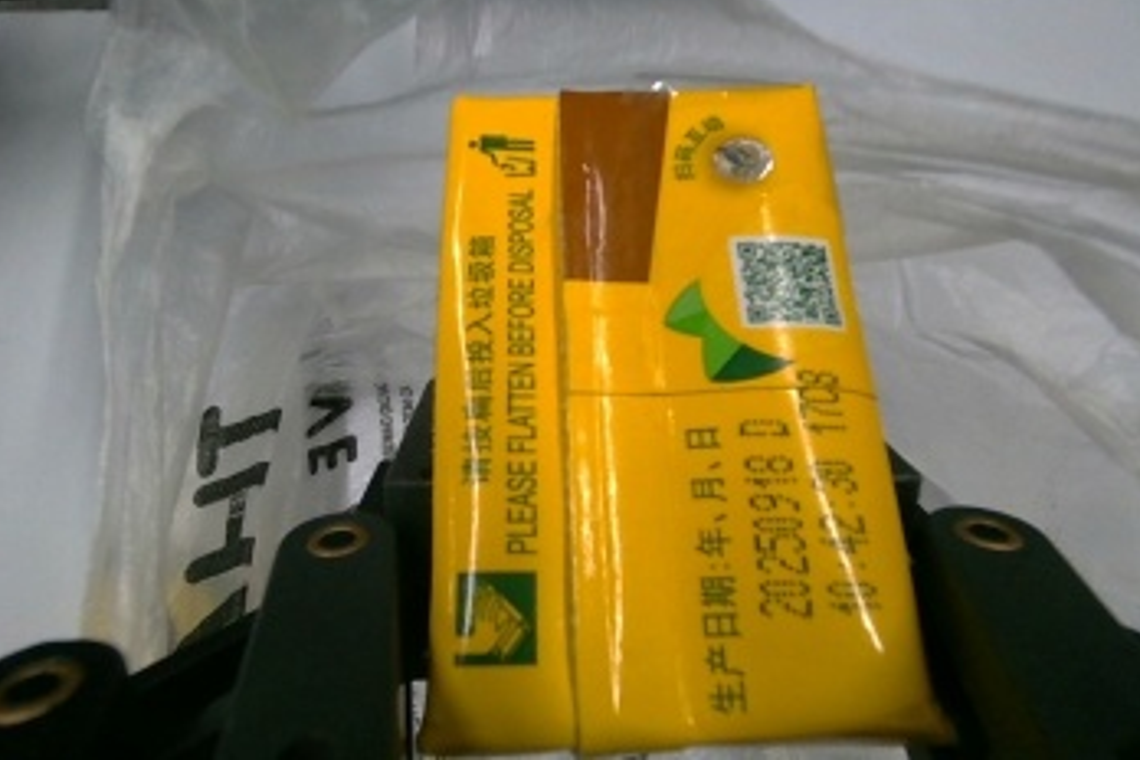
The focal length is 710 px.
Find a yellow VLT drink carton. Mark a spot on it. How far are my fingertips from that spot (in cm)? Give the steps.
Where the fingertips would meet: pixel (612, 409), depth ~ 11.2 cm
Yellow VLT drink carton: pixel (676, 597), depth ~ 6.8 cm
Ahead = object depth - fingertip depth = 6.8 - 11.2 = -4.4 cm
Right of the fingertips ~ 0.3 cm
Down from the fingertips ~ 1.6 cm
Distance = sqrt(ahead**2 + right**2 + down**2) = sqrt((-4.4)**2 + 0.3**2 + 1.6**2) = 4.7 cm
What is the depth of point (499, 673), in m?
0.065
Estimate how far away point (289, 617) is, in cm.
6.0
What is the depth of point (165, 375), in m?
0.148
